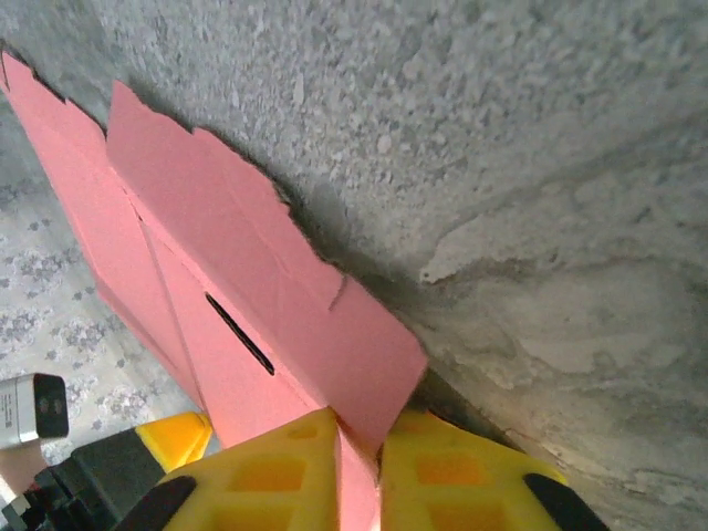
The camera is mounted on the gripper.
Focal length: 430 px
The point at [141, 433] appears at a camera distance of 0.25 m.
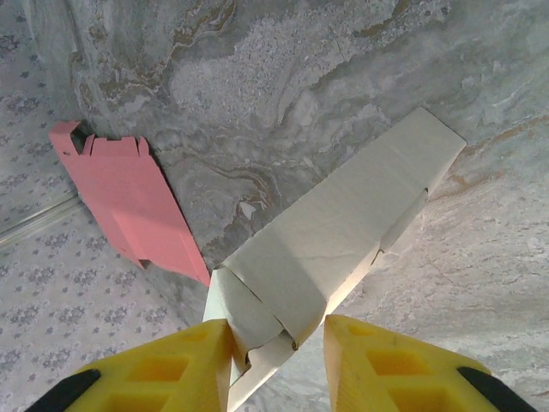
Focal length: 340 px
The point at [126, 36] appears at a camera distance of 0.30 m.
